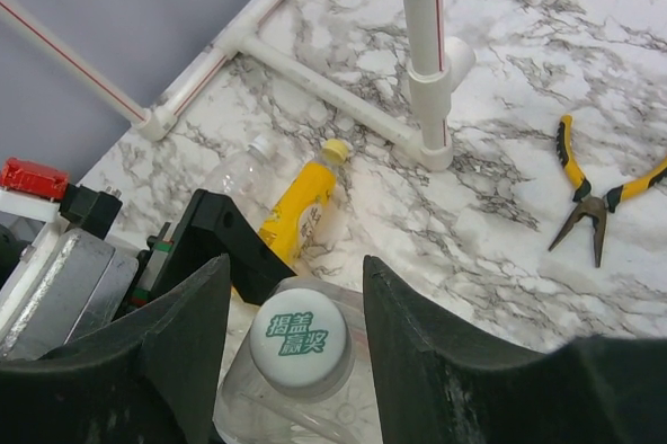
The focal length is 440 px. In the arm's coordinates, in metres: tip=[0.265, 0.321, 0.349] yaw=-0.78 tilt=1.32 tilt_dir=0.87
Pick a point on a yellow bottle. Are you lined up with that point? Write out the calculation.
Yellow bottle: pixel (287, 229)
Where the gripper would land, going straight down: (411, 366)
Gap right in the image ≈ -0.105 m
Gap up in the image ≈ 0.131 m
Image right, in the arm's axes = (cos(yaw), sin(yaw)) = (cos(-0.78), sin(-0.78)) = (0.711, -0.703)
Image up, in the arm's axes = (-sin(yaw), cos(yaw)) = (0.703, 0.711)
Move = gap right * image right + gap up * image up = -0.105 * (0.711, -0.703) + 0.131 * (0.703, 0.711) = (0.017, 0.167) m
Goal = tip + move = (0.265, 0.321) + (0.017, 0.167) = (0.282, 0.488) m
Distance to move = sqrt(0.017^2 + 0.167^2) = 0.168 m
Lined up (within 0.02 m)? 0.168 >= 0.02, so no
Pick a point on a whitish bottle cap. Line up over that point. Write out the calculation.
Whitish bottle cap: pixel (300, 340)
Where the gripper would land, going straight down: (411, 366)
Gap right in the image ≈ 0.006 m, after correcting for the viewing angle (in raw pixels, the point is left of the landing spot)
Gap up in the image ≈ -0.027 m, after correcting for the viewing angle (in raw pixels, the point is above the landing spot)
Image right, in the arm's axes = (cos(yaw), sin(yaw)) = (cos(-0.78), sin(-0.78)) = (0.711, -0.703)
Image up, in the arm's axes = (-sin(yaw), cos(yaw)) = (0.703, 0.711)
Move = gap right * image right + gap up * image up = 0.006 * (0.711, -0.703) + (-0.027) * (0.703, 0.711) = (-0.015, -0.023) m
Goal = tip + move = (0.265, 0.321) + (-0.015, -0.023) = (0.250, 0.298) m
Distance to move = sqrt((-0.015)^2 + (-0.023)^2) = 0.027 m
Lined up before the move (within 0.02 m)? 0.027 >= 0.02, so no
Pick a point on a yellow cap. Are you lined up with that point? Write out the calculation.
Yellow cap: pixel (335, 150)
Where the gripper would land, going straight down: (411, 366)
Gap right in the image ≈ -0.060 m
Gap up in the image ≈ 0.239 m
Image right, in the arm's axes = (cos(yaw), sin(yaw)) = (cos(-0.78), sin(-0.78)) = (0.711, -0.703)
Image up, in the arm's axes = (-sin(yaw), cos(yaw)) = (0.703, 0.711)
Move = gap right * image right + gap up * image up = -0.060 * (0.711, -0.703) + 0.239 * (0.703, 0.711) = (0.125, 0.212) m
Goal = tip + move = (0.265, 0.321) + (0.125, 0.212) = (0.390, 0.533) m
Distance to move = sqrt(0.125^2 + 0.212^2) = 0.246 m
Lined up (within 0.02 m)? 0.246 >= 0.02, so no
